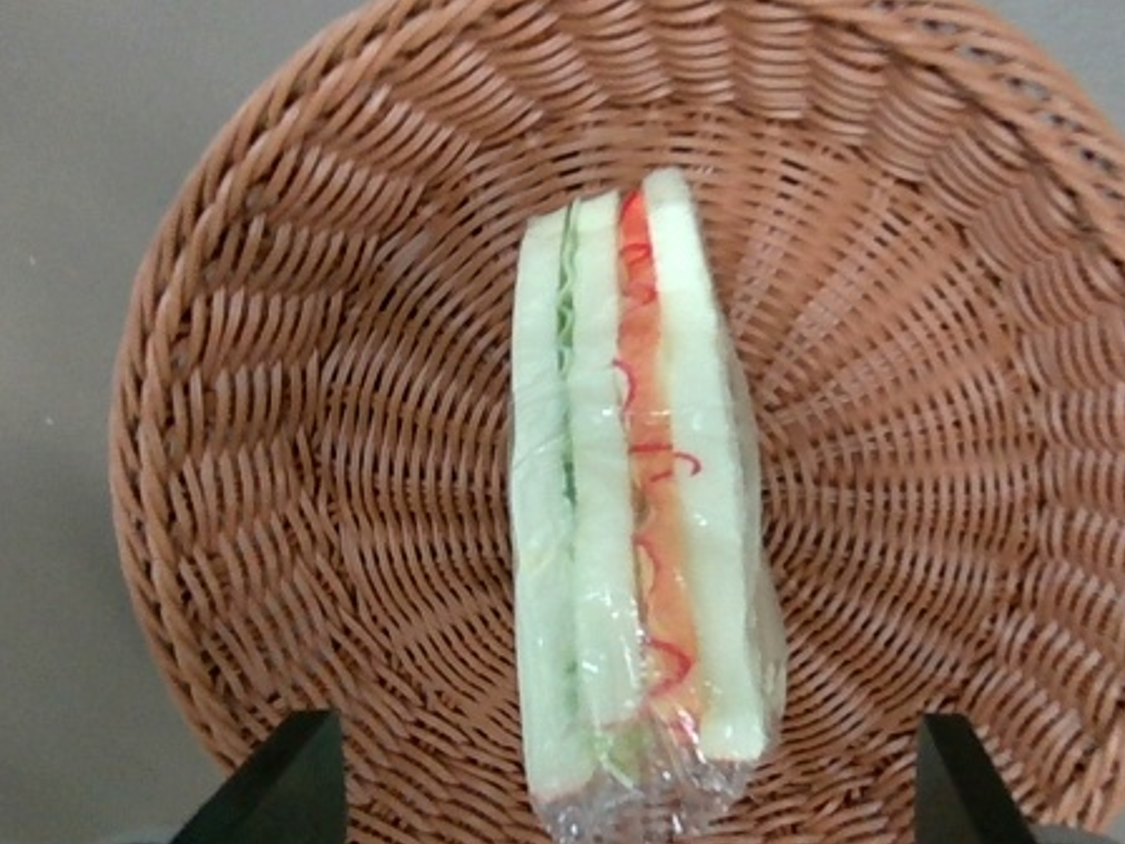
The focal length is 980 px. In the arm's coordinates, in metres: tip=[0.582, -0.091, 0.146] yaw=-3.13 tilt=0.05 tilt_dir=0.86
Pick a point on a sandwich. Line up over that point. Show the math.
Sandwich: at (634, 528)
Where the gripper would land: (648, 667)
Error right in the image ≈ -0.005 m
Error up in the image ≈ 0.021 m
Image right, in the arm's axes = (cos(yaw), sin(yaw)) = (cos(-3.13), sin(-3.13)) = (-1.000, -0.012)
Image up, in the arm's axes = (-sin(yaw), cos(yaw)) = (0.012, -1.000)
Move = error right × image right + error up × image up = -0.005 × (-1.000, -0.012) + 0.021 × (0.012, -1.000) = (0.005, -0.021) m
New position = tip + move = (0.582, -0.091) + (0.005, -0.021) = (0.587, -0.112) m
Length of the move = √(0.005² + (-0.021)²) = 0.022 m
Already lined up (within 0.02 m)? 0.022 ≥ 0.02, so no
